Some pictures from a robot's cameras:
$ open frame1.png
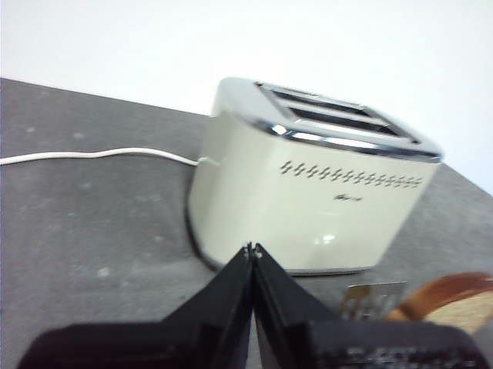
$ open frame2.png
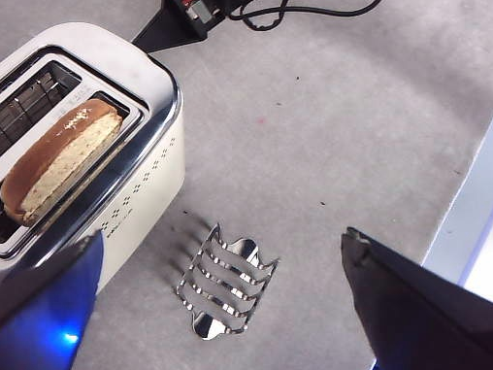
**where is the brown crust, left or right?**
left

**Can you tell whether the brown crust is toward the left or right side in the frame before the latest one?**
right

